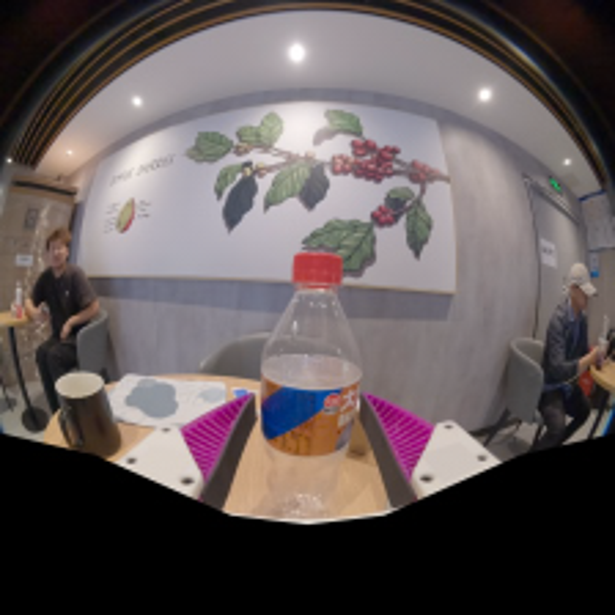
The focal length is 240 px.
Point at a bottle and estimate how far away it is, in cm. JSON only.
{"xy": [311, 369], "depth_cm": 13.1}
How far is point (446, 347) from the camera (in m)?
1.222
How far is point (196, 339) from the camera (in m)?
1.328
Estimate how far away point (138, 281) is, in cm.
134.1
